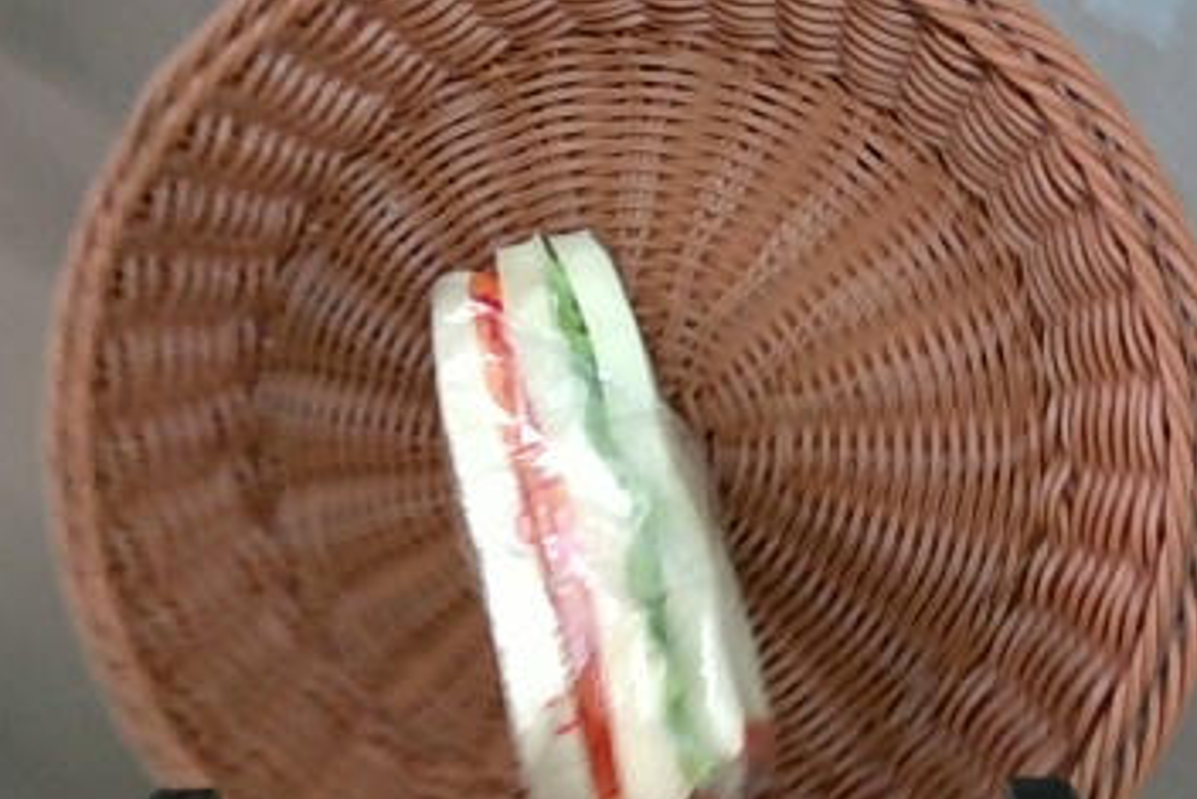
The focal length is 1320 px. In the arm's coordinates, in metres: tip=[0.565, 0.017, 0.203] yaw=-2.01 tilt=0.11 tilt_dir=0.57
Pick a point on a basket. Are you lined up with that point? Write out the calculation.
Basket: pixel (1035, 372)
Spot straight below the gripper: (705, 483)
Gap right in the image ~ 0.083 m
Gap up in the image ~ 0.017 m
Image right, in the arm's axes = (cos(yaw), sin(yaw)) = (cos(-2.01), sin(-2.01)) = (-0.425, -0.905)
Image up, in the arm's axes = (-sin(yaw), cos(yaw)) = (0.905, -0.425)
Move = gap right * image right + gap up * image up = 0.083 * (-0.425, -0.905) + 0.017 * (0.905, -0.425) = (-0.020, -0.082) m
Target = tip + move = (0.565, 0.017) + (-0.020, -0.082) = (0.545, -0.065) m
Distance to move = sqrt((-0.020)**2 + (-0.082)**2) = 0.084 m
Lined up (within 0.02 m)? 0.084 >= 0.02, so no
